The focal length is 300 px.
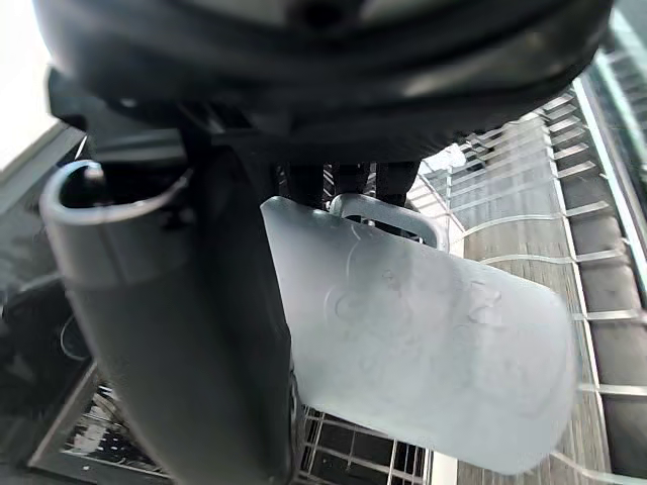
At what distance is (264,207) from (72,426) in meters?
0.26

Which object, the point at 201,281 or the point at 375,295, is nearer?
the point at 201,281

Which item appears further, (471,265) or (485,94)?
(471,265)

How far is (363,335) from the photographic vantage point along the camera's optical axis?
88 millimetres

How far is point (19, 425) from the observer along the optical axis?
204 mm

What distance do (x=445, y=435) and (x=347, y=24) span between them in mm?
99

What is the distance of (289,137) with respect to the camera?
2.32 inches

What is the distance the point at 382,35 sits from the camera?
0.139ft

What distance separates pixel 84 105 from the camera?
4.8 cm

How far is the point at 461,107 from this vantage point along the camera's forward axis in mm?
54

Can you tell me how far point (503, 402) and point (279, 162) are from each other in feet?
0.30

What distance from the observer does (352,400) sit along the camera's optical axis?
0.279ft

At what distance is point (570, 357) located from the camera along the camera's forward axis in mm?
91

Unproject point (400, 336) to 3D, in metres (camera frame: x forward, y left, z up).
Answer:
(0.089, -0.021, -0.026)

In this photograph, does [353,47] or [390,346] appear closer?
[353,47]

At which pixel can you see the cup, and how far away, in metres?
(425,345), 0.088 metres

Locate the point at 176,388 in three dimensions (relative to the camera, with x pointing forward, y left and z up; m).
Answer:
(0.055, 0.027, -0.025)

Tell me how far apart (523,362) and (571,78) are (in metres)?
0.07
